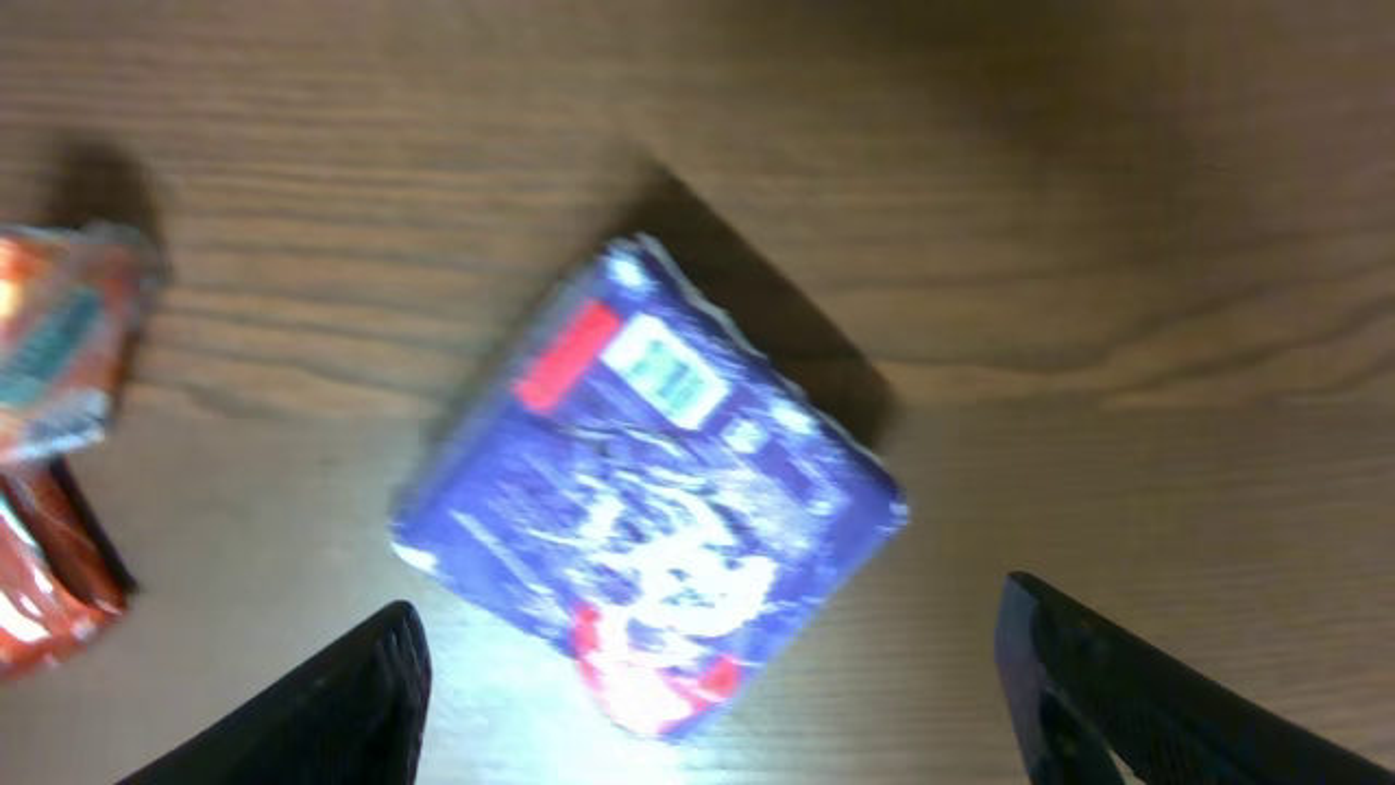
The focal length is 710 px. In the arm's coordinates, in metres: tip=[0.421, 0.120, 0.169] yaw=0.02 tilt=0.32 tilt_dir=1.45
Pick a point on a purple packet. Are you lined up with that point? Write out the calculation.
Purple packet: pixel (646, 504)
Going straight down, the gripper lands at: (672, 461)
Offset right in the picture: about -0.008 m
Offset up in the picture: about -0.013 m
Picture right, in the arm's axes = (cos(yaw), sin(yaw)) = (cos(0.02), sin(0.02)) = (1.000, 0.020)
Picture up, in the arm's axes = (-sin(yaw), cos(yaw)) = (-0.020, 1.000)
Move = offset right * picture right + offset up * picture up = -0.008 * (1.000, 0.020) + (-0.013) * (-0.020, 1.000) = (-0.008, -0.013) m
Target = tip + move = (0.421, 0.120) + (-0.008, -0.013) = (0.413, 0.107) m
Length of the move = sqrt((-0.008)^2 + (-0.013)^2) = 0.015 m
Lined up (within 0.02 m)? 0.015 < 0.02, so yes
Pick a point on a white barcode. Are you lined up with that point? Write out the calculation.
White barcode: pixel (646, 356)
Going straight down, the gripper lands at: (672, 461)
Offset right in the picture: about -0.008 m
Offset up in the picture: about 0.032 m
Picture right, in the arm's axes = (cos(yaw), sin(yaw)) = (cos(0.02), sin(0.02)) = (1.000, 0.020)
Picture up, in the arm's axes = (-sin(yaw), cos(yaw)) = (-0.020, 1.000)
Move = offset right * picture right + offset up * picture up = -0.008 * (1.000, 0.020) + 0.032 * (-0.020, 1.000) = (-0.009, 0.032) m
Target = tip + move = (0.421, 0.120) + (-0.009, 0.032) = (0.412, 0.152) m
Length of the move = sqrt((-0.009)^2 + 0.032^2) = 0.033 m
Lined up (within 0.02 m)? 0.033 >= 0.02, so no
